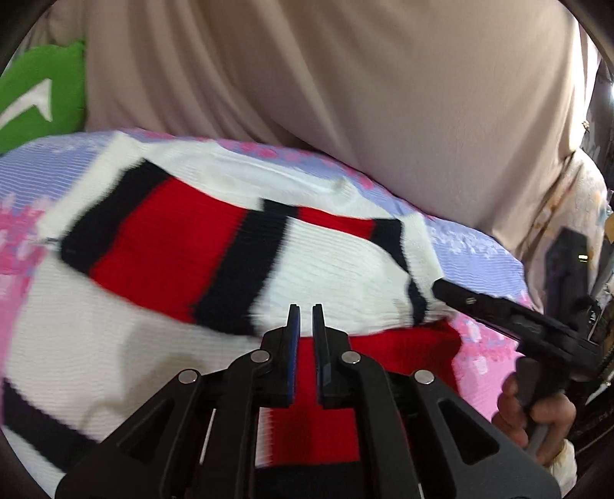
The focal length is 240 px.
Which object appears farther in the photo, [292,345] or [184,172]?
[184,172]

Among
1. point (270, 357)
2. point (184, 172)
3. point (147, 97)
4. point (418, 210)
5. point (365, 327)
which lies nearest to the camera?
point (270, 357)

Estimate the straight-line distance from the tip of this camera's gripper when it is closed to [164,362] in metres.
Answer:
0.110

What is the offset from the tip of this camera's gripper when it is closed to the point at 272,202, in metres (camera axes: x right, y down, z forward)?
(-0.042, -0.096, 0.161)

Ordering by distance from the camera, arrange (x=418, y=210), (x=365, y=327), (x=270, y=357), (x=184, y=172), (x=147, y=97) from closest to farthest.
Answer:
(x=270, y=357), (x=365, y=327), (x=184, y=172), (x=147, y=97), (x=418, y=210)

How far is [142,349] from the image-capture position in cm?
13.1

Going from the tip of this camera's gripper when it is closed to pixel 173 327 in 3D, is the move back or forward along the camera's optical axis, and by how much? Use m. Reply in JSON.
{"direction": "forward", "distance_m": 0.024}

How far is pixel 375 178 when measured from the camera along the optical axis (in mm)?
466

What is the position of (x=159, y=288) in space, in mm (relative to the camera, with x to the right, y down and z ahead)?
(-121, 31, 167)

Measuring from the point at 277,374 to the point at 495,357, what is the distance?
14.88 inches

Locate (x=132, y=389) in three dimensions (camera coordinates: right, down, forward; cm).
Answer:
(-11.9, 9.5, 10.8)

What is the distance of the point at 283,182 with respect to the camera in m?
0.322

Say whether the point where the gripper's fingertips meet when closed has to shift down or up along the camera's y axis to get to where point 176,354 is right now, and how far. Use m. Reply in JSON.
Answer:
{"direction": "down", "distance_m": 0.041}

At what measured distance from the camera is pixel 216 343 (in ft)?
0.523

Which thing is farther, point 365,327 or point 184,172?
point 184,172

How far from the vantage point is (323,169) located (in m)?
0.397

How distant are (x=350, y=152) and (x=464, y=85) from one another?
273 millimetres

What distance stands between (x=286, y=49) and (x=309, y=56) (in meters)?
0.038

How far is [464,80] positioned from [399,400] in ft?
1.585

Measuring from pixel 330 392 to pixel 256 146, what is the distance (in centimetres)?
42.5

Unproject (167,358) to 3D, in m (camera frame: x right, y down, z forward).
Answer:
(-0.100, 0.078, 0.136)

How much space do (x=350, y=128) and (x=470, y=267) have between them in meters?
0.354

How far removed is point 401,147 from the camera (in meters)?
0.391

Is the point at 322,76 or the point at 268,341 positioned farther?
the point at 322,76

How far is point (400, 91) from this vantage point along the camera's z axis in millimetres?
302

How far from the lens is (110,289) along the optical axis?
0.481 ft

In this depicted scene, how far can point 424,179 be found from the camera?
1.457 ft
